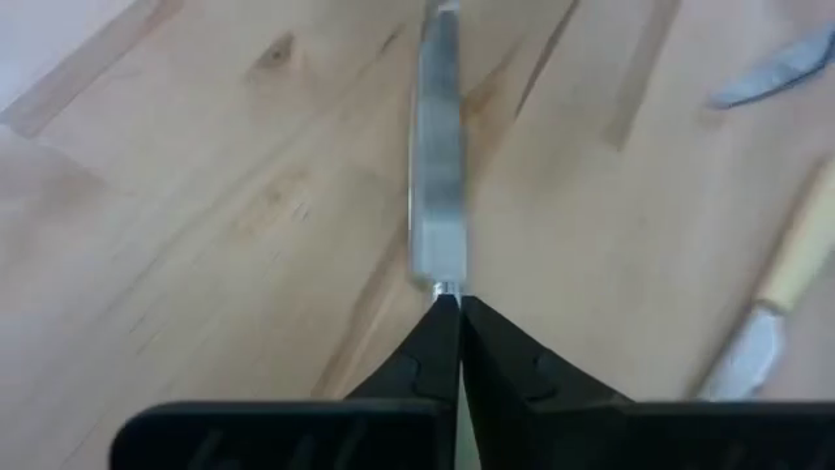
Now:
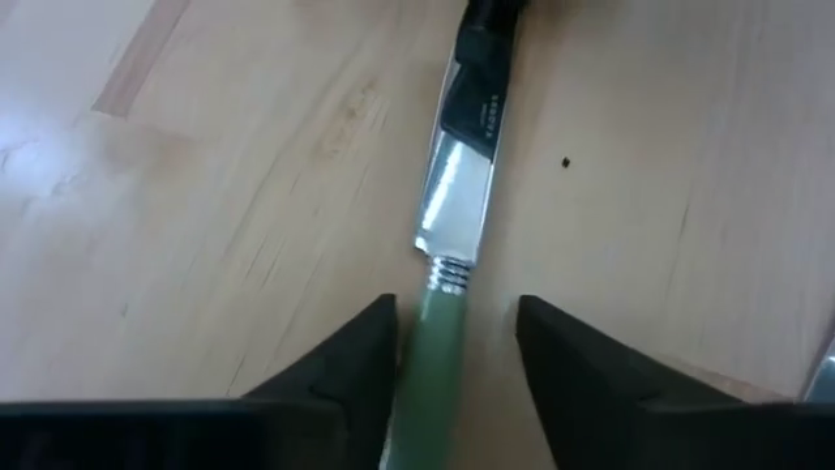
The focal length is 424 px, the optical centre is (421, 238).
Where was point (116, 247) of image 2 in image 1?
out of view
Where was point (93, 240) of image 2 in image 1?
out of view
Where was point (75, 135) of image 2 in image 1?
out of view
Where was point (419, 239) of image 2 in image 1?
moved
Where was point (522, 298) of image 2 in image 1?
on the gripper
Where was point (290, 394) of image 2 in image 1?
on the gripper
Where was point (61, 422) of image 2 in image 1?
on the gripper
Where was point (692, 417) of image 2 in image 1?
on the gripper
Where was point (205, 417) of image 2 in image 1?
on the gripper
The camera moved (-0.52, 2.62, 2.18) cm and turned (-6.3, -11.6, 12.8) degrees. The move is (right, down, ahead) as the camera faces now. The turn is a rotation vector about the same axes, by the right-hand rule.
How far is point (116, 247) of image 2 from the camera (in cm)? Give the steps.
Match in image 1: out of view, so can't triangulate
Depth ≈ 10.6 cm
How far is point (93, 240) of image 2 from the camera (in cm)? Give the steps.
Match in image 1: out of view, so can't triangulate
Depth ≈ 10.7 cm
